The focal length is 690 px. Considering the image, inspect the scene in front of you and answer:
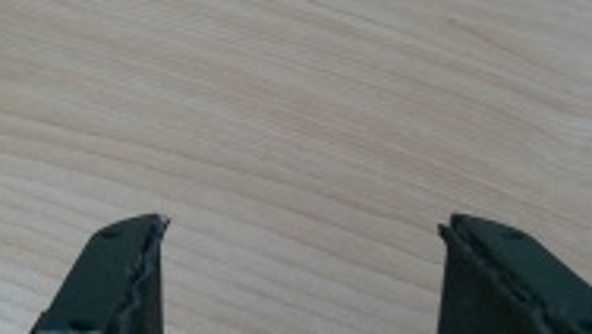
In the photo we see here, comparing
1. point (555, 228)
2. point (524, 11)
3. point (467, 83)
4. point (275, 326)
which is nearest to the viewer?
point (275, 326)

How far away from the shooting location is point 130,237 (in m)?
0.09

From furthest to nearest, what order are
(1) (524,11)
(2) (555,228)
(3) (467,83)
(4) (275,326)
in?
(1) (524,11), (3) (467,83), (2) (555,228), (4) (275,326)

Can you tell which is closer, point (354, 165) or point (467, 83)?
point (354, 165)

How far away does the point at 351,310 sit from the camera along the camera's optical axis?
0.17m

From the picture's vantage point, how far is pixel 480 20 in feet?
0.85

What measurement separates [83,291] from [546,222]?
153 millimetres

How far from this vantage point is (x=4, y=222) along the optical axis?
0.600 ft

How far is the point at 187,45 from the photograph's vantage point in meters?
0.24

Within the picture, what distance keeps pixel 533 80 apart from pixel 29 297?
0.17 metres

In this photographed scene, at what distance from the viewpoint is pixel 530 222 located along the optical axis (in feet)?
0.65

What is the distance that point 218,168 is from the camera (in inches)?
7.95

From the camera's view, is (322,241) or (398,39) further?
(398,39)

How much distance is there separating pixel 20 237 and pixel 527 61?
0.580ft

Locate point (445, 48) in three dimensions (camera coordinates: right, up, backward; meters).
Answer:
(0.052, 0.041, -0.248)

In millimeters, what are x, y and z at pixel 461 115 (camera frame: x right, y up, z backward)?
(52, 16, -226)

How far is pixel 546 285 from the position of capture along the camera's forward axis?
80 millimetres

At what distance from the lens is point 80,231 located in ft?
0.60

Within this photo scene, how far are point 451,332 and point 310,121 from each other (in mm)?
128

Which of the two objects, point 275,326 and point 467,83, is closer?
point 275,326

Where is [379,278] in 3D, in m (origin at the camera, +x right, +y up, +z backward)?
(0.022, -0.030, -0.180)
